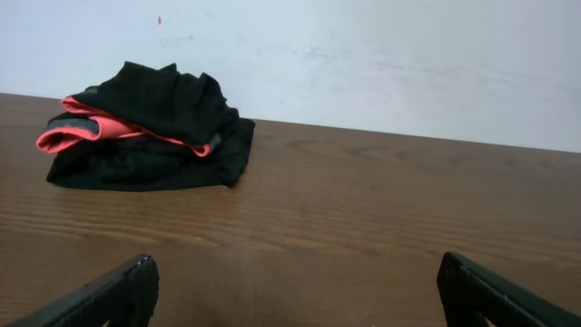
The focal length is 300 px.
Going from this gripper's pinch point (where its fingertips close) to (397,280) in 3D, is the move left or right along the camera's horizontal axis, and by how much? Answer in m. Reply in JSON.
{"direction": "right", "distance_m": 0.110}

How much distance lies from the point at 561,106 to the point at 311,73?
0.56 meters

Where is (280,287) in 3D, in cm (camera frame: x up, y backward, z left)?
(-11.8, -28.1, 1.1)

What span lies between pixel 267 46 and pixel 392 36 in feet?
0.77

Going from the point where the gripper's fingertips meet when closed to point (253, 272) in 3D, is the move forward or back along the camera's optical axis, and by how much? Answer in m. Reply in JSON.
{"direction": "forward", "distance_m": 0.196}

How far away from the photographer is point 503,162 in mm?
598

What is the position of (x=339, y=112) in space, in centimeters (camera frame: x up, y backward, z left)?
(10.7, -61.7, -9.7)

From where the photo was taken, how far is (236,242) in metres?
0.32

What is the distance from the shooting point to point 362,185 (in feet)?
1.48

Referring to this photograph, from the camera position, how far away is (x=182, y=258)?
0.29m

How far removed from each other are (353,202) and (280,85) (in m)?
0.29

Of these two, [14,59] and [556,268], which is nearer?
[556,268]

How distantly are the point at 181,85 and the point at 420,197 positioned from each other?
38.8cm

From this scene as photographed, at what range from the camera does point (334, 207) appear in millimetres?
398

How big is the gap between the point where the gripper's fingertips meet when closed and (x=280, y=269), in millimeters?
218

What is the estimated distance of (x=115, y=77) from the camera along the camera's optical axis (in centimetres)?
40.4

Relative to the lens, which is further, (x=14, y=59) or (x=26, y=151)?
(x=14, y=59)

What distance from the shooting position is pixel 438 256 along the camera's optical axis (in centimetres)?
34.6

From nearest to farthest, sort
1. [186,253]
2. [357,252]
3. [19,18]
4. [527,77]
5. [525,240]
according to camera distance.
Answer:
[186,253] → [357,252] → [525,240] → [19,18] → [527,77]

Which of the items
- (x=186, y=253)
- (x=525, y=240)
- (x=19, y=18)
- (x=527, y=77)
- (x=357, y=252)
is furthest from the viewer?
(x=527, y=77)

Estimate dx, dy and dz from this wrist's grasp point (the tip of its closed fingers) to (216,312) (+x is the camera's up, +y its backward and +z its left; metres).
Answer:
(-0.094, -0.158, 0.065)

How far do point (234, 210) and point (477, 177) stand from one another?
0.43 meters

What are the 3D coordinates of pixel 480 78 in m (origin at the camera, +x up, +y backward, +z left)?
(0.174, -0.599, -0.385)

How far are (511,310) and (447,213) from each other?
1.299 ft

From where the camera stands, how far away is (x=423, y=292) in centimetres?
30.0

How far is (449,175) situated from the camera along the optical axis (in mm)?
518

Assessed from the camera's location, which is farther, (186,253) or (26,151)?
(26,151)
